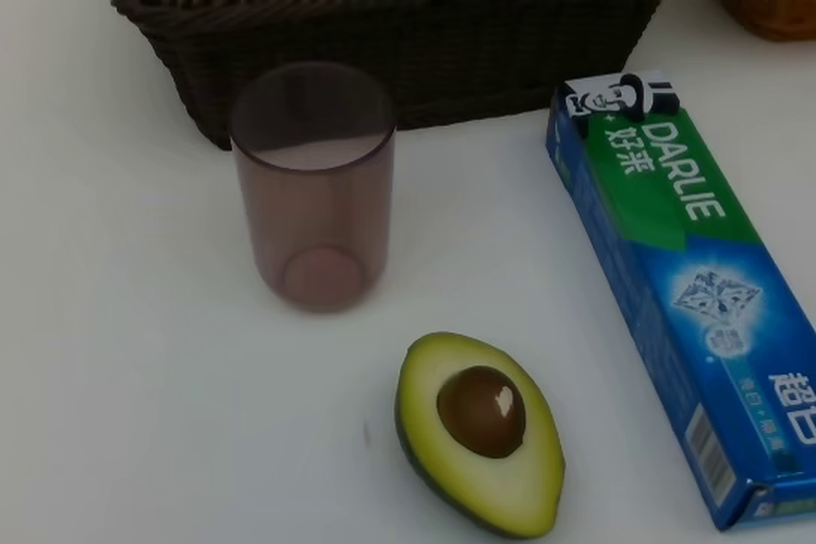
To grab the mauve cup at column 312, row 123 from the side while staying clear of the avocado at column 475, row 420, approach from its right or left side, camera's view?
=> Left.
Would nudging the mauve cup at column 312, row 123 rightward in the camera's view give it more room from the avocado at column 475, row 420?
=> No.
